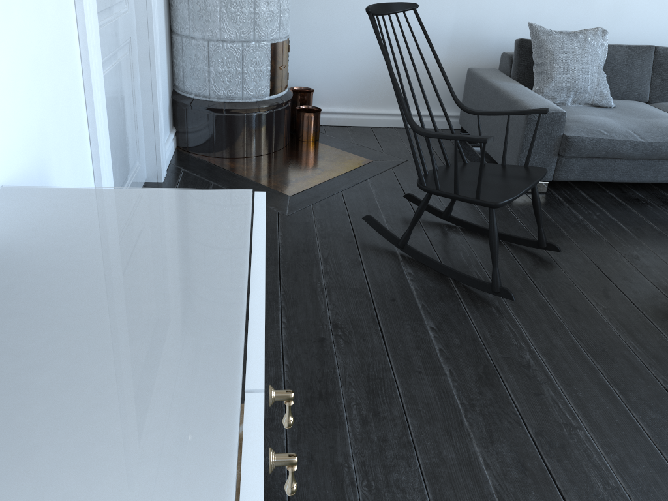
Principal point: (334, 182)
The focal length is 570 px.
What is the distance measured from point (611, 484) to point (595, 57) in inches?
105

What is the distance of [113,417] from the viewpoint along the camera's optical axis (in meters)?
8.52

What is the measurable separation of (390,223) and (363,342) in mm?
909

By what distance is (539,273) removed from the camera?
243 centimetres

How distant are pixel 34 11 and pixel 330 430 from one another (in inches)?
52.2

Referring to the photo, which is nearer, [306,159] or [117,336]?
[306,159]

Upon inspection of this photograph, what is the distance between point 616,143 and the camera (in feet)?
10.2

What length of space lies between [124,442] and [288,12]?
7.45 m

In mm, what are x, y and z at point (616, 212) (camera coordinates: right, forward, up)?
(1503, 3052, -161)

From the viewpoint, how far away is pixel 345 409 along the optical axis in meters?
1.67

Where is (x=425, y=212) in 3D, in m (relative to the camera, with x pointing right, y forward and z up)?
(0.46, 2.90, -0.16)

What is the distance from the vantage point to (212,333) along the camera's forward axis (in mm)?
9440

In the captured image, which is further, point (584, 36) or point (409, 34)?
point (409, 34)

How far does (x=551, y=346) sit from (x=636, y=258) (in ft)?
2.95

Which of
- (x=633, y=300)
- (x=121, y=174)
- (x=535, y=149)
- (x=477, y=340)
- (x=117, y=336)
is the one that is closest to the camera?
(x=477, y=340)

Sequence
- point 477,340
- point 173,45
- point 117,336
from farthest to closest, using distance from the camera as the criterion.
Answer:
1. point 117,336
2. point 173,45
3. point 477,340

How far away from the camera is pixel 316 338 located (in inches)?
76.7

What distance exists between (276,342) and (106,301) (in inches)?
328

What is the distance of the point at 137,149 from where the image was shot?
2.80 m

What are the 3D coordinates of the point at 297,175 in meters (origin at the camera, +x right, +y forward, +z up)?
(-0.20, 3.24, 0.04)

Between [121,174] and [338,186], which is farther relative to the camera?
[338,186]

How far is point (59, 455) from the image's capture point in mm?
8054

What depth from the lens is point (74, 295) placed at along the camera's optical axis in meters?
9.23
